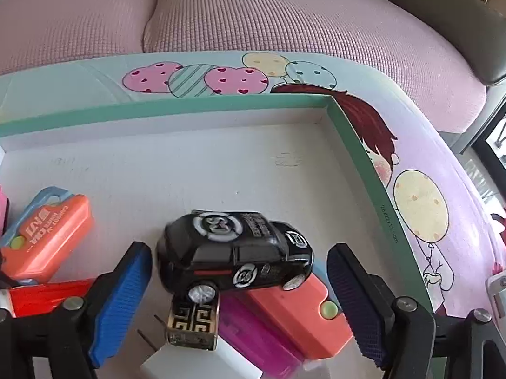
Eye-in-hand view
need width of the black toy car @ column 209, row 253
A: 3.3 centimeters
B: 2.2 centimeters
A

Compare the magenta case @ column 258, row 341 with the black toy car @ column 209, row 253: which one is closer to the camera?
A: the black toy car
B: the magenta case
A

